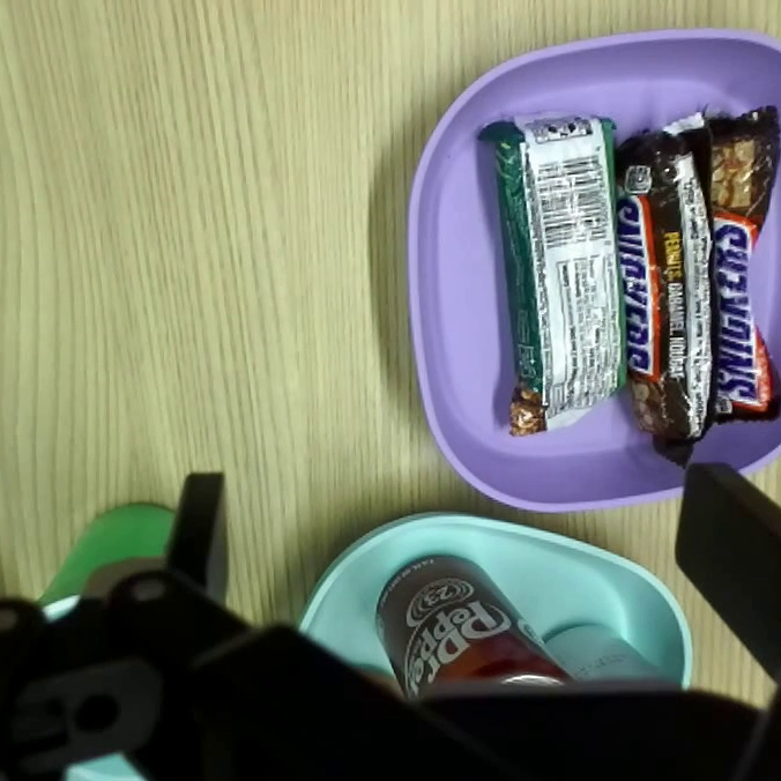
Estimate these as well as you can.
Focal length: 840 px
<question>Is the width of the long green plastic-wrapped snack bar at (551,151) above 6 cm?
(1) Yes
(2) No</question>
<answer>2</answer>
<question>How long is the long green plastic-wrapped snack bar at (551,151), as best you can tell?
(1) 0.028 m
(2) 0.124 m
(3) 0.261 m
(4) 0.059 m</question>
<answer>2</answer>
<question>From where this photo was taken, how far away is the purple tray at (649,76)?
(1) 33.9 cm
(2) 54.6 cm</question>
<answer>1</answer>
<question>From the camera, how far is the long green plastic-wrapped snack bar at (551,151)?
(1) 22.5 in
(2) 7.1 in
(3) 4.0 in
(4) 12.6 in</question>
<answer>4</answer>
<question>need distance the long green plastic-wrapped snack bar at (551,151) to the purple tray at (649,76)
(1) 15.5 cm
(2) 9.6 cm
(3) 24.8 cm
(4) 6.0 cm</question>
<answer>4</answer>
